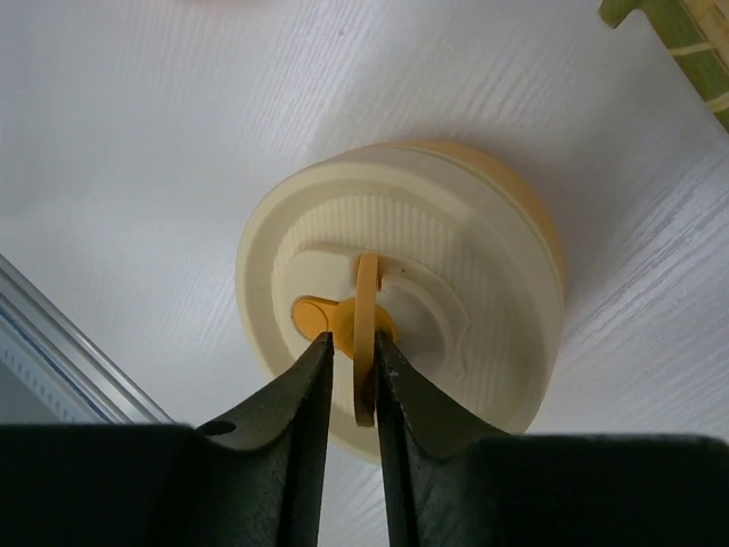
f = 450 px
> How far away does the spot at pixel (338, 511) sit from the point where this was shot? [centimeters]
It's 29.9 cm away.
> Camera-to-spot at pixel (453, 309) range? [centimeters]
The depth is 13.8 cm.
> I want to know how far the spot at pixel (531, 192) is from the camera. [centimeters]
16.7 cm from the camera.
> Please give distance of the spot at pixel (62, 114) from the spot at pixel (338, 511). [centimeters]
Around 31.3 cm.
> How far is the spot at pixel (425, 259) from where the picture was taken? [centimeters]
About 13.5 cm from the camera.
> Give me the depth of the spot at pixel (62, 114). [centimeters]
Looks like 27.8 cm.
